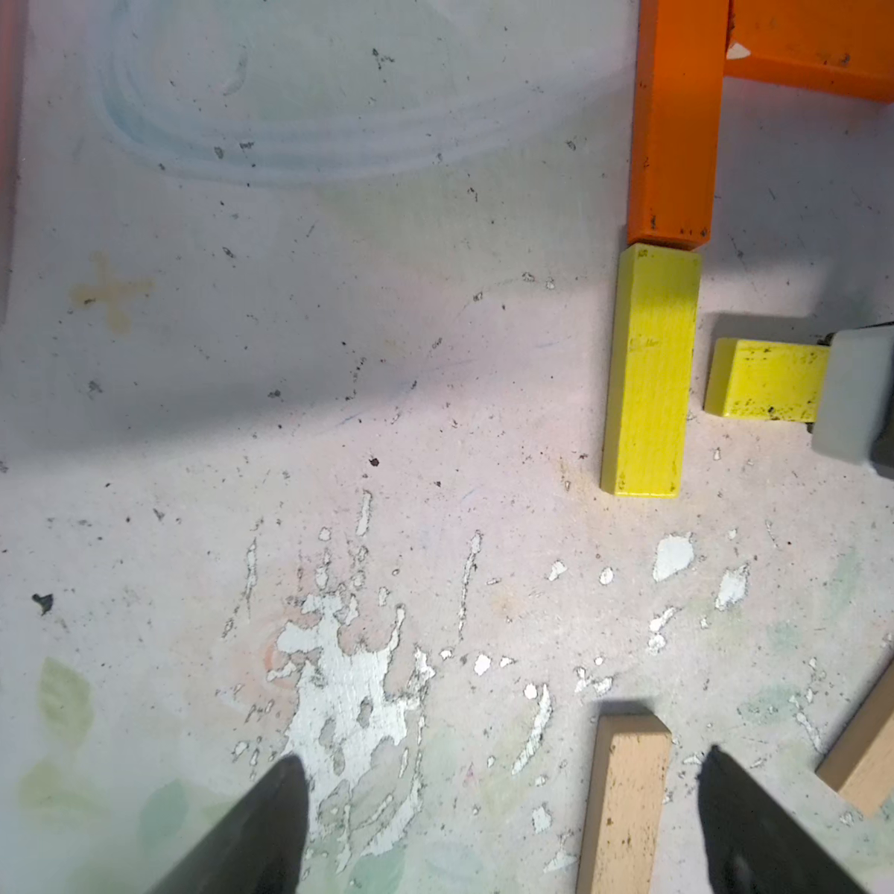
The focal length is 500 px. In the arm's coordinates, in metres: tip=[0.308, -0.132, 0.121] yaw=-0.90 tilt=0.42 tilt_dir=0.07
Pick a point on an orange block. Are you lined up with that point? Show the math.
Orange block: at (848, 48)
Spot straight below the gripper: (438, 574)
Offset right in the image ≈ 0.160 m
Offset up in the image ≈ 0.190 m
Image right, in the arm's axes = (cos(yaw), sin(yaw)) = (cos(-0.90), sin(-0.90)) = (0.622, -0.783)
Image up, in the arm's axes = (-sin(yaw), cos(yaw)) = (0.783, 0.622)
Move = offset right × image right + offset up × image up = 0.160 × (0.622, -0.783) + 0.190 × (0.783, 0.622) = (0.248, -0.007) m
Goal = tip + move = (0.308, -0.132) + (0.248, -0.007) = (0.556, -0.139) m
Distance to move = √(0.248² + (-0.007)²) = 0.248 m
Lined up (within 0.02 m)? 0.248 ≥ 0.02, so no
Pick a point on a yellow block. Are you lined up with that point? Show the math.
Yellow block: at (660, 274)
Spot straight below the gripper: (438, 574)
Offset right in the image ≈ 0.083 m
Offset up in the image ≈ 0.108 m
Image right, in the arm's axes = (cos(yaw), sin(yaw)) = (cos(-0.90), sin(-0.90)) = (0.622, -0.783)
Image up, in the arm's axes = (-sin(yaw), cos(yaw)) = (0.783, 0.622)
Move = offset right × image right + offset up × image up = 0.083 × (0.622, -0.783) + 0.108 × (0.783, 0.622) = (0.136, 0.002) m
Goal = tip + move = (0.308, -0.132) + (0.136, 0.002) = (0.444, -0.130) m
Distance to move = √(0.136² + 0.002²) = 0.136 m
Lined up (within 0.02 m)? 0.136 ≥ 0.02, so no
